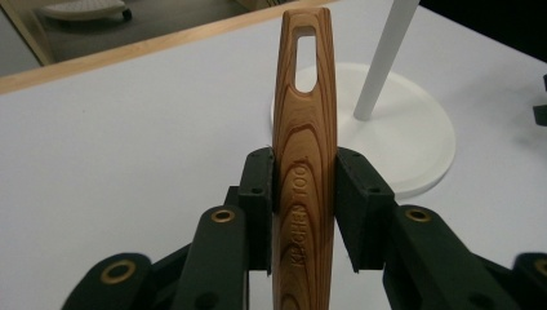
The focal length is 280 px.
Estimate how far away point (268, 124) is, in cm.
31.8
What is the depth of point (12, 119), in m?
0.31
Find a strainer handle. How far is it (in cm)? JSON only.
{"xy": [306, 147], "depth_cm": 9.3}
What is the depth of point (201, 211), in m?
0.25
